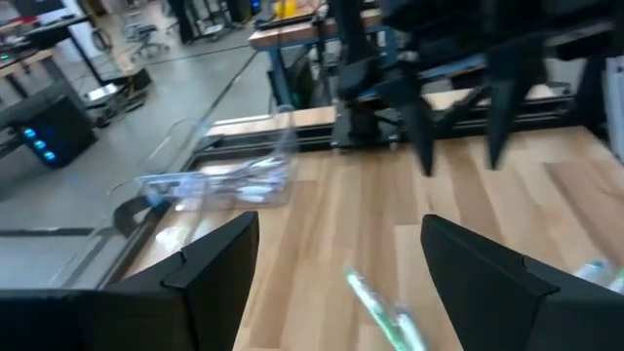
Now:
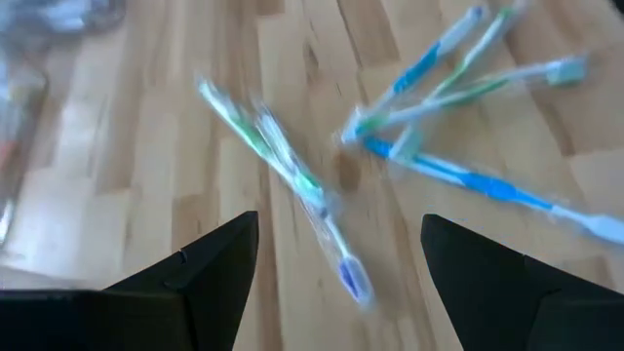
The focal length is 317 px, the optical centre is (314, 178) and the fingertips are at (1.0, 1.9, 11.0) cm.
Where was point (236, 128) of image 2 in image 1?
[378, 321]
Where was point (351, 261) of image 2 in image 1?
out of view
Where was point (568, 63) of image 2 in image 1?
out of view
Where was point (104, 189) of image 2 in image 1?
[257, 345]
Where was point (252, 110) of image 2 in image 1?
[390, 307]
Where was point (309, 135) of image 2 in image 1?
[440, 341]
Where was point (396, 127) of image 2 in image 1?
out of view
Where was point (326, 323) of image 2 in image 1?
out of view
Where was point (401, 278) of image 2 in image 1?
out of view
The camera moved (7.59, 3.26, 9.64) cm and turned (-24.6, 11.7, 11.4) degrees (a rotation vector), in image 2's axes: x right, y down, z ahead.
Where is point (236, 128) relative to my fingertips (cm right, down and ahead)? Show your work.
Match in image 1: (378, 321)
Lens distortion: small
With the camera's turn undone = (378, 321) rotated by (24.6, -11.7, -11.4) degrees = (321, 168)
Disparity in x = 321 - 236 = 85 px
Pixels from centre = 321 - 314 = 7 px
Depth = (focal length · move right - pixels from centre · move ahead) / disparity = (317 · 7.59 - 7 · 9.64) / 85 = (2406.03 - 67.48) / 85 = 2338.55 / 85 = 27.5 cm
Right of the camera = (x - centre x) · depth / focal length = (236 - 314) · 27.5 / 317 = -6.8 cm
Down from the camera = (y - centre y) · depth / focal length = (128 - 178) · 27.5 / 317 = -4.3 cm
From the fingertips = (right, down, depth) - fingertips = (-6.8, -4.3, 27.5) - (1.0, 1.9, 11.0) = (-7.8, -6.2, 16.5) cm
Would closing now pinch that exact spot? no
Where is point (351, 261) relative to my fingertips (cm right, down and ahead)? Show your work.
Match in image 1: out of view, so can't triangulate
Depth ≈ 20.8 cm
Right of the camera = (x - centre x) · depth / focal length = (351 - 314) · 20.8 / 317 = 2.4 cm
Down from the camera = (y - centre y) · depth / focal length = (261 - 178) · 20.8 / 317 = 5.4 cm
From the fingertips = (right, down, depth) - fingertips = (2.4, 5.4, 20.8) - (1.0, 1.9, 11.0) = (1.4, 3.5, 9.8) cm
Would closing now pinch that exact spot? no
